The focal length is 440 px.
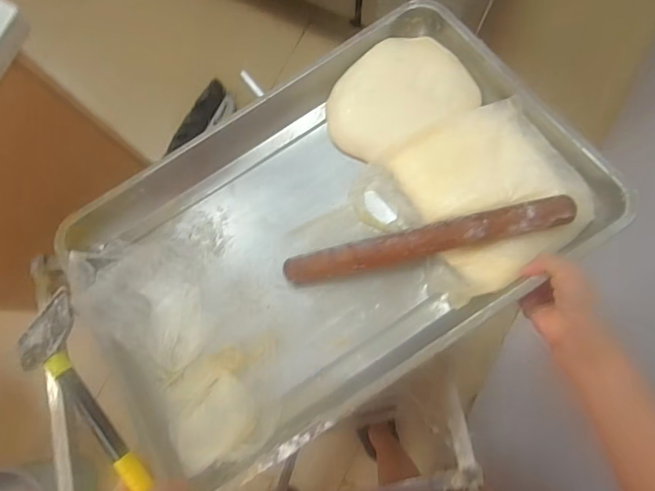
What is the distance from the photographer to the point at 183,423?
19.35 inches

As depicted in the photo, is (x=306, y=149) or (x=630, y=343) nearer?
(x=306, y=149)

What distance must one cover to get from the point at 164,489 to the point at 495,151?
0.519 m

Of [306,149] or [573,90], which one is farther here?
[573,90]

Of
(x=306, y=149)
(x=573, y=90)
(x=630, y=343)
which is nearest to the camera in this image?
(x=306, y=149)

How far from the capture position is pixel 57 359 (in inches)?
17.77

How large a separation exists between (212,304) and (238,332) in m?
0.051

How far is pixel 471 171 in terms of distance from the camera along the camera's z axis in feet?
1.699

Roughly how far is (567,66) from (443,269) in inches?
54.79

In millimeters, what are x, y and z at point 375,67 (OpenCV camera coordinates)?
(62, -230, 574)

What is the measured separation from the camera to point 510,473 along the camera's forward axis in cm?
98.6

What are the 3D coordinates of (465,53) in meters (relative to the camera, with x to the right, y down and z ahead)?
(0.177, -0.246, 0.575)

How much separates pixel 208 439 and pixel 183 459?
0.032 m

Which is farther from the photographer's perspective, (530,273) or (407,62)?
(407,62)

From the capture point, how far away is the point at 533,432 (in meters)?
0.970

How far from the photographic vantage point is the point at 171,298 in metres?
0.545

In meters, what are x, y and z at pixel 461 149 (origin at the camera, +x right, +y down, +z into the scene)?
(0.158, -0.113, 0.528)

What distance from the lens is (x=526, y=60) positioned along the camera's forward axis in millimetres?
1680

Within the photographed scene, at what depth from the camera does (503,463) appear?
1014mm

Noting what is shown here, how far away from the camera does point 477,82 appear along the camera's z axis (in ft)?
1.891

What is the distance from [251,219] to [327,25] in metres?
1.145

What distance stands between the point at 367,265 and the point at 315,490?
3.519 ft

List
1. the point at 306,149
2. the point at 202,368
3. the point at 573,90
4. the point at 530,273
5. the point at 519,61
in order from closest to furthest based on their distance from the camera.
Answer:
the point at 530,273, the point at 202,368, the point at 306,149, the point at 573,90, the point at 519,61
